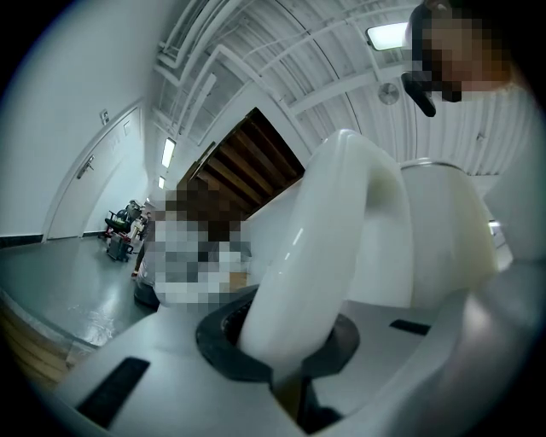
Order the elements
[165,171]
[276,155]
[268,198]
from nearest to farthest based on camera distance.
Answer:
[276,155] < [268,198] < [165,171]

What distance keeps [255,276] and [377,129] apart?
2.630 m

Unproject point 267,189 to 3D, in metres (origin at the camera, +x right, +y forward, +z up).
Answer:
(-0.083, 2.243, 0.546)

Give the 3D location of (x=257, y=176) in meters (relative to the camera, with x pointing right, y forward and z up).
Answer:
(-0.247, 2.063, 0.723)

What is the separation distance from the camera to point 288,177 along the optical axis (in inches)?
86.36

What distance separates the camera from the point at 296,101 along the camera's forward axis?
1163 mm

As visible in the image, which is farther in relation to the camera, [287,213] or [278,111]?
[287,213]

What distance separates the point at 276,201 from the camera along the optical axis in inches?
97.26

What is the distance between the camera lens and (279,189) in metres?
2.297

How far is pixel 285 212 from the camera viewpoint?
2148mm

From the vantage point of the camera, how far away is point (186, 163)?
2.684 meters

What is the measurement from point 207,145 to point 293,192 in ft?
5.783

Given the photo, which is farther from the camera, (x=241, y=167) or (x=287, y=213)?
(x=287, y=213)

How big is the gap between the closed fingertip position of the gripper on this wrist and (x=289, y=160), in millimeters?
2101

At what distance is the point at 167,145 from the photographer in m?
1.978

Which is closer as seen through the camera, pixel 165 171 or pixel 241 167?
pixel 241 167

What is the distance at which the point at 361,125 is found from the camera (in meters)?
1.187

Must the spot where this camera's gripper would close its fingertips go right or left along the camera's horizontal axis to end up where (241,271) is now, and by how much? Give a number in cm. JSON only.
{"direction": "left", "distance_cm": 41.4}

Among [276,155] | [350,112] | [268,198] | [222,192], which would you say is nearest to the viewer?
[350,112]

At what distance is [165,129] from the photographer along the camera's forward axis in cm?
167.4

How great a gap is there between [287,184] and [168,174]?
4013 mm

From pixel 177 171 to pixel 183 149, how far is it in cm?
126.0

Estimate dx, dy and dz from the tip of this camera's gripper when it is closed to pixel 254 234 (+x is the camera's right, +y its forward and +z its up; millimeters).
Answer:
(-339, 2299, -223)

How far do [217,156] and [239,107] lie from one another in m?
0.774

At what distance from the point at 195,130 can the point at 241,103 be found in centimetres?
129.1

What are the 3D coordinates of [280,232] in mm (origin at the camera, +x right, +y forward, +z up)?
(128, 2006, -203)

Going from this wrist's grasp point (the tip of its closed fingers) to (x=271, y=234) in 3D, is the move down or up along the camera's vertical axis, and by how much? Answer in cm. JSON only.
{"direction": "down", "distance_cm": 18.8}
